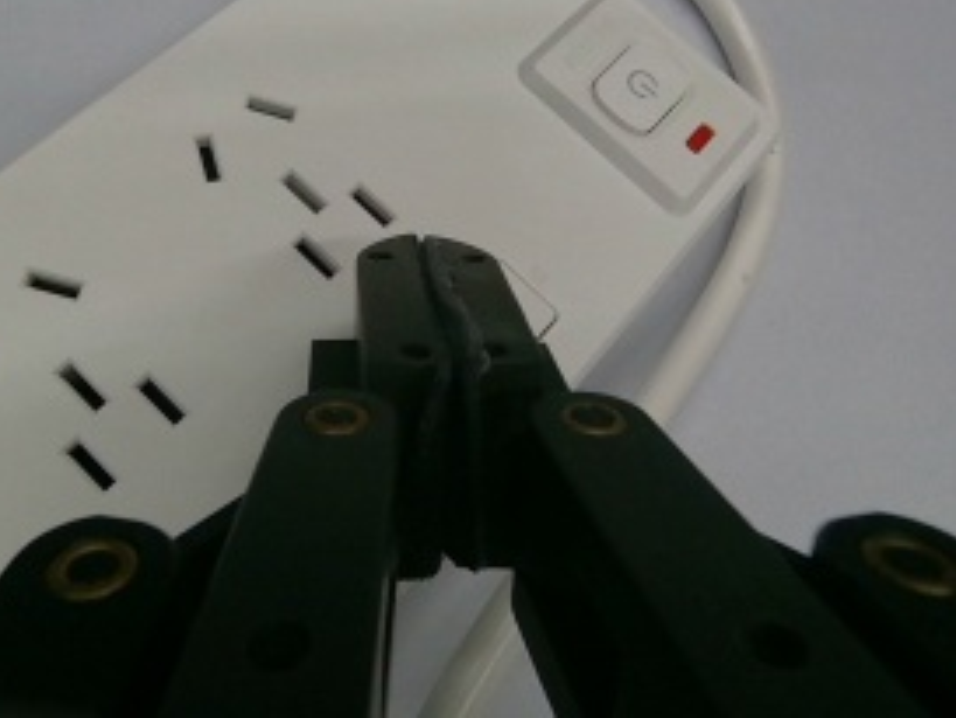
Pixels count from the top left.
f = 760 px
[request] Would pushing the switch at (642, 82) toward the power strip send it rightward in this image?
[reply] No.
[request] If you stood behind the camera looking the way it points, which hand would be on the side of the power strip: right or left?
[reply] Left.
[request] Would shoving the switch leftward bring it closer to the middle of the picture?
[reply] Yes.
